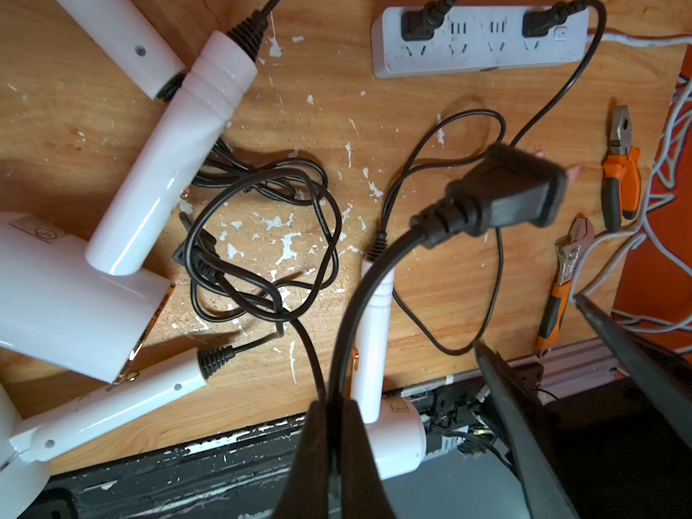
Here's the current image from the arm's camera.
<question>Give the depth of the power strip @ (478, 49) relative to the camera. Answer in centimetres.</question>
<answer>26.2</answer>
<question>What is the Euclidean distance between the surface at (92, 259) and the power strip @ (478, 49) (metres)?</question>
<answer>0.344</answer>
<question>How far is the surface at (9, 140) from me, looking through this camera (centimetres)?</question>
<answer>18.5</answer>
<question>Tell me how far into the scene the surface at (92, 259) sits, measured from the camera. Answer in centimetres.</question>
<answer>18.4</answer>
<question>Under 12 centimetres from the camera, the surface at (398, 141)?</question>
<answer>nope</answer>
